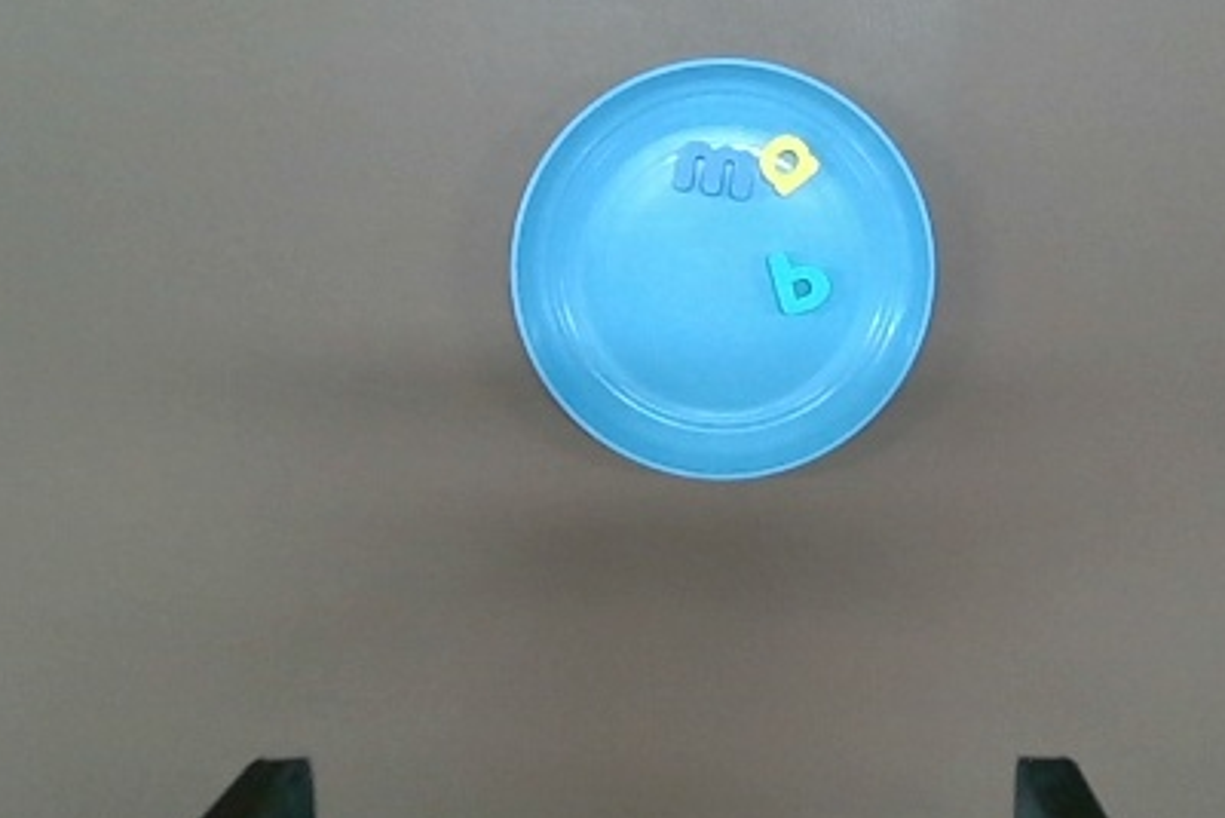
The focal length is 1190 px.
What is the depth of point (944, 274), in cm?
58.0
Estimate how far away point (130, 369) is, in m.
0.572
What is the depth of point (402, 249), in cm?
56.7
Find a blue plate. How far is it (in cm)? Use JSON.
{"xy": [724, 231], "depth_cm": 56.3}
